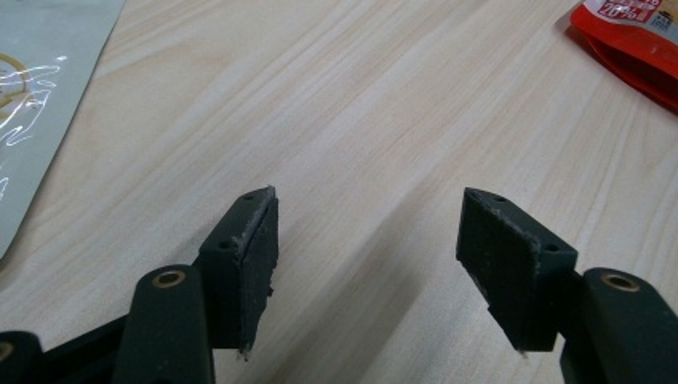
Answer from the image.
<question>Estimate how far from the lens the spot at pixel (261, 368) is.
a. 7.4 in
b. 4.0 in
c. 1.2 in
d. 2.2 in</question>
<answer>b</answer>
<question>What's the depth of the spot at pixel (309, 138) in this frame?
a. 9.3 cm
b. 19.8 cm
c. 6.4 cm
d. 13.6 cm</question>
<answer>d</answer>
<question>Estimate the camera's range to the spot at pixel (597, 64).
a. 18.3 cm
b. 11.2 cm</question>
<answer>a</answer>
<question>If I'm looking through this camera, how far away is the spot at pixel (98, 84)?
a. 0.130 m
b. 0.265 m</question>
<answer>a</answer>
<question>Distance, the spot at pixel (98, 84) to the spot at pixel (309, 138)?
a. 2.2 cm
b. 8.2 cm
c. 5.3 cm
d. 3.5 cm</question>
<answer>b</answer>
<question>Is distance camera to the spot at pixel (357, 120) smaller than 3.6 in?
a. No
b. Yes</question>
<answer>a</answer>
